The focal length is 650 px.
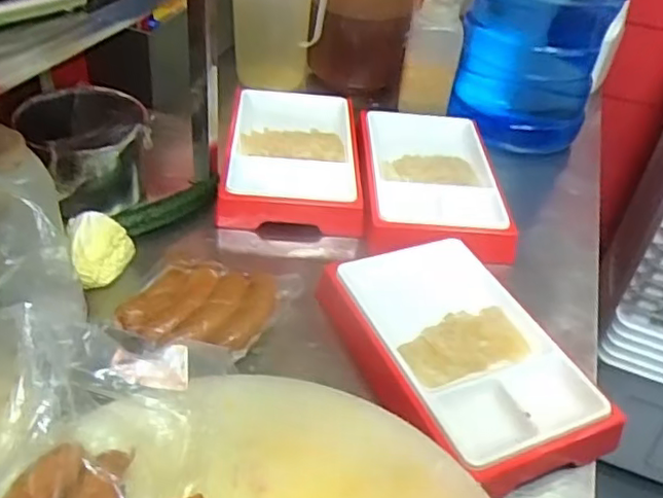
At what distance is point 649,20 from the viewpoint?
1.11 metres

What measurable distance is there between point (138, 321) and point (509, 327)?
1.222 ft

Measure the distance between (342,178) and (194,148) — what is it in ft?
0.65

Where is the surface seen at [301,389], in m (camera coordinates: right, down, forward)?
(-0.026, 0.121, 0.565)

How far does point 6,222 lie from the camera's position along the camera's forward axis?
20.88 inches

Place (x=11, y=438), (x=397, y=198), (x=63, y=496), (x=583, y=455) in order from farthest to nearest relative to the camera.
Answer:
(x=397, y=198), (x=583, y=455), (x=11, y=438), (x=63, y=496)

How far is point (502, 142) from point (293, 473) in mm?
651

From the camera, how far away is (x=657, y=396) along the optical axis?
4.123 feet

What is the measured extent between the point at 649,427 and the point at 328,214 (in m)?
0.91

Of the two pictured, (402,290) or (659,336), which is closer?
(402,290)

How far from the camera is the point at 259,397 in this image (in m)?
0.55

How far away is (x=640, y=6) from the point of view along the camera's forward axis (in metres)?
1.08

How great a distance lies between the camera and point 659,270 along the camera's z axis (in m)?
1.12

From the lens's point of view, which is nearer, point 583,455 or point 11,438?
point 11,438

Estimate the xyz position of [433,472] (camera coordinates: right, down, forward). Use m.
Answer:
(0.081, 0.179, 0.523)

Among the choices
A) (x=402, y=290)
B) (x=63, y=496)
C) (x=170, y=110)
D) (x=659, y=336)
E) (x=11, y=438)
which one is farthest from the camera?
(x=659, y=336)

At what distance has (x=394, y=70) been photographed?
103.5 centimetres

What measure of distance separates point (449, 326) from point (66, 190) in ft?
1.45

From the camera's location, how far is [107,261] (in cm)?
67.2

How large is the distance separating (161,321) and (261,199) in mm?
208

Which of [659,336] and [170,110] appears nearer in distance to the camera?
[170,110]

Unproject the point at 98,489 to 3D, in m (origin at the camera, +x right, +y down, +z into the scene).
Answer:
(-0.156, 0.160, 0.437)

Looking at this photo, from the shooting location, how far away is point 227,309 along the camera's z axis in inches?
26.19
